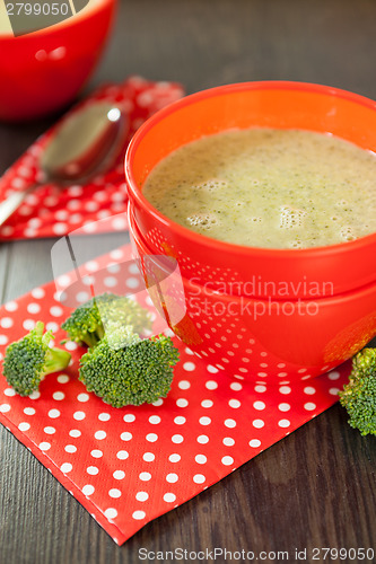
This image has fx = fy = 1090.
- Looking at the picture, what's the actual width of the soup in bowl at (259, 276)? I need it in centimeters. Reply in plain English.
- The estimated width of the soup in bowl at (259, 276) is 13.9 cm.
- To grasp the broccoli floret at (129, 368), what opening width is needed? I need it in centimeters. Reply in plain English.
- Width-wise, the broccoli floret at (129, 368) comes in at 4.8 cm.
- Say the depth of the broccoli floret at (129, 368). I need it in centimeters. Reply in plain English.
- From the lens, the broccoli floret at (129, 368) is about 52.9 cm away.
